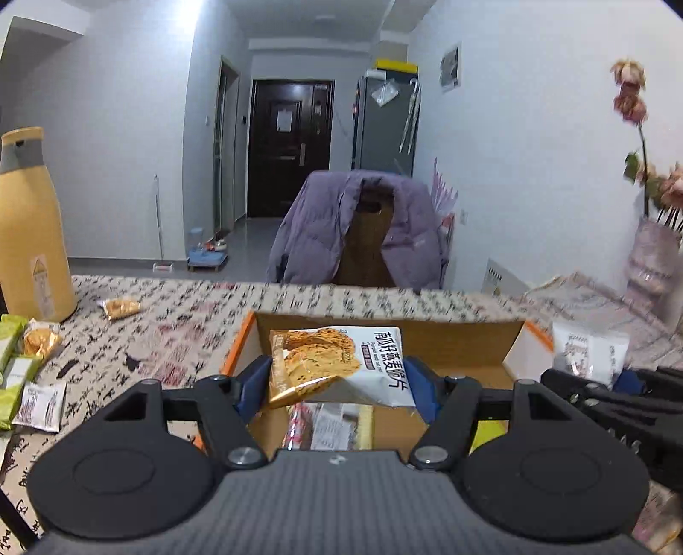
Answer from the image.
viewer distance to pixel (154, 506): 3.8 centimeters
open orange-edged cardboard box (x, y): (483, 342)
the patterned tablecloth at (171, 325) depth (from camera): 41.3 centimeters
